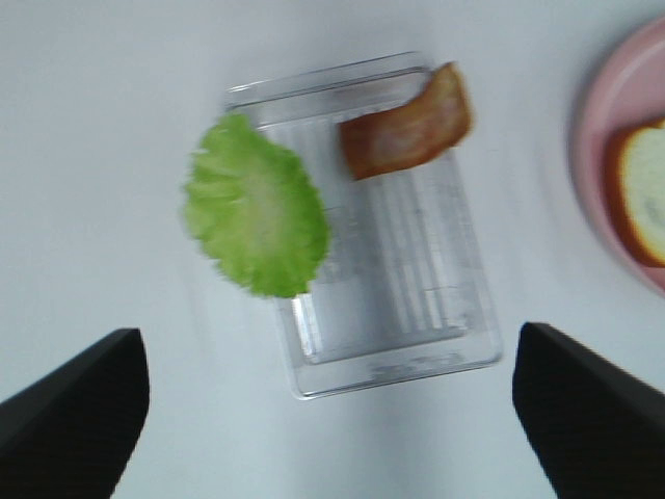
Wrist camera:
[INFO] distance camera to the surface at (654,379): 0.364 m
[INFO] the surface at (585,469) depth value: 0.094 m
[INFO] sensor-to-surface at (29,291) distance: 0.358 m
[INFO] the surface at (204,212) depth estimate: 0.284 m
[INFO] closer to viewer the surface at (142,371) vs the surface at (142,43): The surface at (142,371)
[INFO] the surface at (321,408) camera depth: 0.361 m
